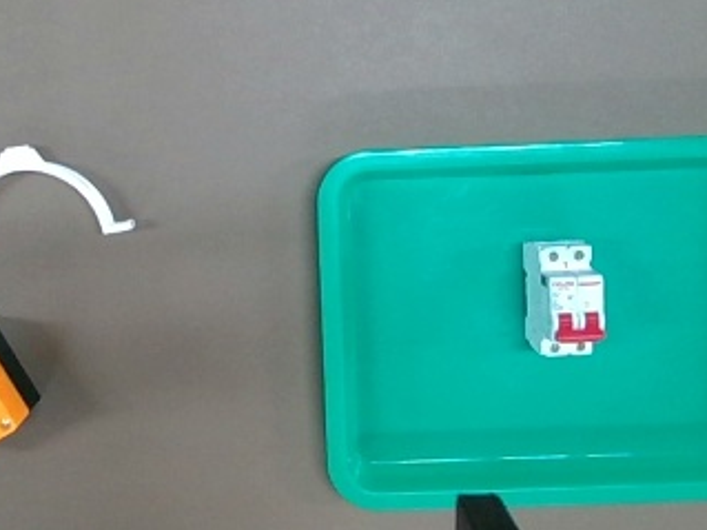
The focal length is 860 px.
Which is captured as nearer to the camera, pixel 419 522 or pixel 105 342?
pixel 105 342

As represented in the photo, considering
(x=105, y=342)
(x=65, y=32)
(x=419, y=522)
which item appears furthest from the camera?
(x=419, y=522)

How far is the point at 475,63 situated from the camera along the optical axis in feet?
2.032

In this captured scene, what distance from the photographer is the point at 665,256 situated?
25.70 inches

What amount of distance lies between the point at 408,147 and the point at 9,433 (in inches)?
13.63

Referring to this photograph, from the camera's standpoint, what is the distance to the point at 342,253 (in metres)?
0.614

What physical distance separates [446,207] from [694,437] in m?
0.255

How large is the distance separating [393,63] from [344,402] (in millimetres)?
246

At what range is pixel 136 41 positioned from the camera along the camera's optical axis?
0.598 m

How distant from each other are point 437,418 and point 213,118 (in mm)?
278

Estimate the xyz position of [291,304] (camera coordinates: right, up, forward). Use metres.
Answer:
(-0.047, -0.029, 0.640)

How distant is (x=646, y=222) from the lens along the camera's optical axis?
0.648m

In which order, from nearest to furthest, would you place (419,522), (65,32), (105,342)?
(65,32)
(105,342)
(419,522)

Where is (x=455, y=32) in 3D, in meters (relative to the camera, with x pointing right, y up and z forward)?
(0.072, 0.167, 0.614)

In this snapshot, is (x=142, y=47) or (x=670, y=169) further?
(x=670, y=169)

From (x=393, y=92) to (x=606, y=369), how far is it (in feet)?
0.849

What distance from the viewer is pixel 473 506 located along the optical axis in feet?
0.486

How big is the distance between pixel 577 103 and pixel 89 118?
353mm

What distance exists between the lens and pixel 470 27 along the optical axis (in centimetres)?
61.5

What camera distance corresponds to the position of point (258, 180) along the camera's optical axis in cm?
62.2

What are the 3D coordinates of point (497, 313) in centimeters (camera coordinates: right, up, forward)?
(10.4, -3.5, 65.2)

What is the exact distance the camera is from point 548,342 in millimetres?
600
